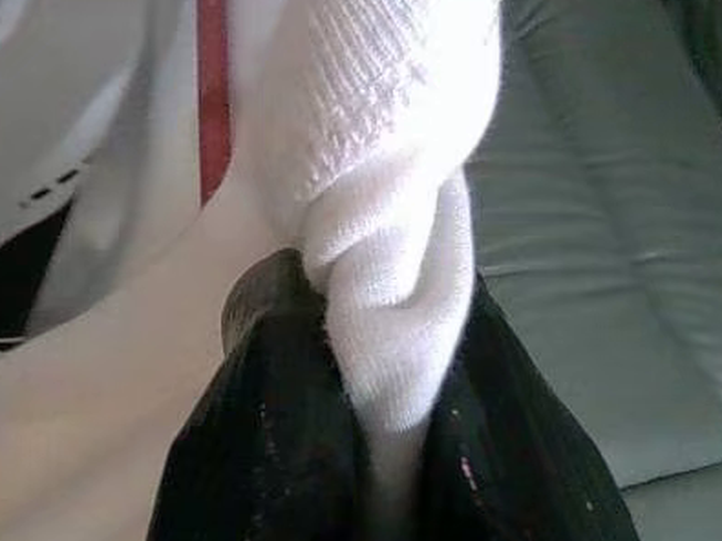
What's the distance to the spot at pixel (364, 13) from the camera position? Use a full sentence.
Measured from the camera, the spot at pixel (364, 13) is 0.065 m away.

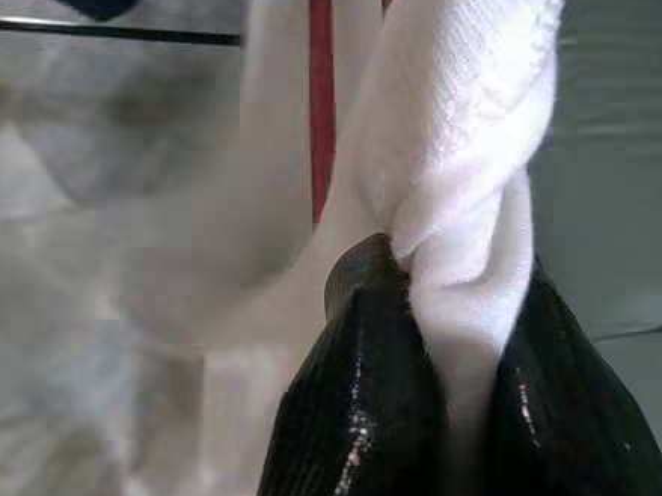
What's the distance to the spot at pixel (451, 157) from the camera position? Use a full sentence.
Measured from the camera, the spot at pixel (451, 157) is 0.066 m away.

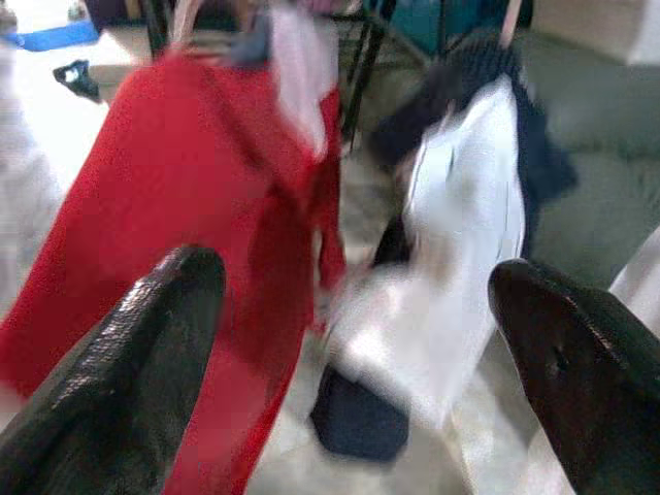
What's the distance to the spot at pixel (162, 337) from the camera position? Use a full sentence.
Measured from the camera, the spot at pixel (162, 337) is 0.066 m away.

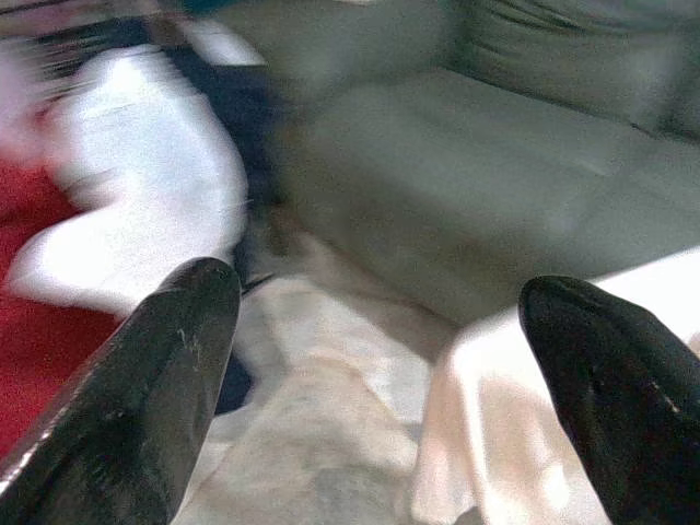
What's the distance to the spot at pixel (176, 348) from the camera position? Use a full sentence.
Measured from the camera, the spot at pixel (176, 348) is 0.065 m away.

